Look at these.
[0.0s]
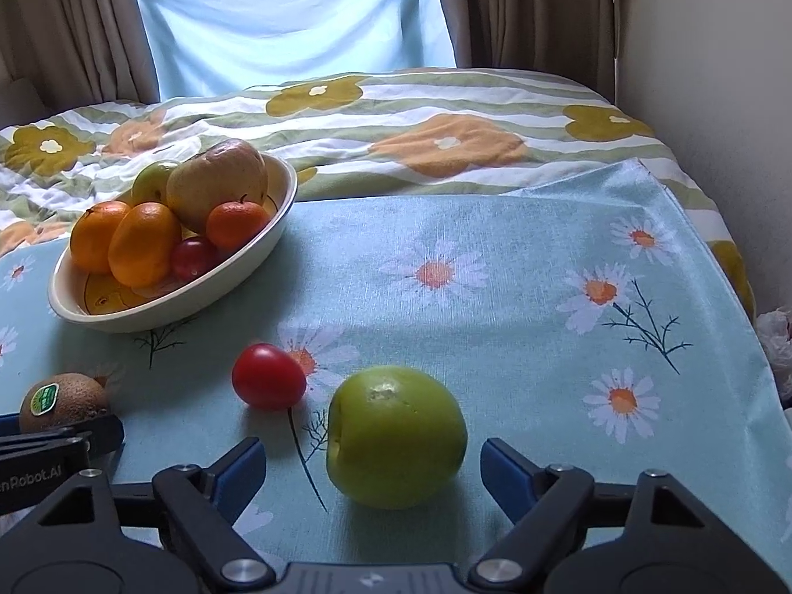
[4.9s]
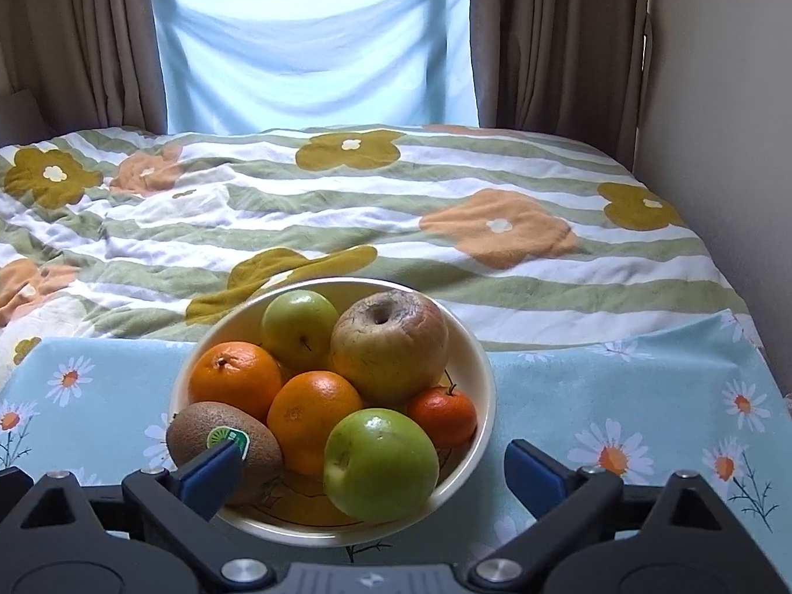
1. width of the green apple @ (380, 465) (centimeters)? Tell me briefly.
Looks like 5.4 centimetres.
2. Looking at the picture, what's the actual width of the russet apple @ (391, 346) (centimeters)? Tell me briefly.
About 6.9 centimetres.
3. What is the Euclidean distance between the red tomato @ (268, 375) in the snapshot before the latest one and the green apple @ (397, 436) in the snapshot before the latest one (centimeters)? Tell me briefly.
Somewhere around 8.8 centimetres.
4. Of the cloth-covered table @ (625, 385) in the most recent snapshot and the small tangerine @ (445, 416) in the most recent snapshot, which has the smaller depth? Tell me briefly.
Should be the small tangerine.
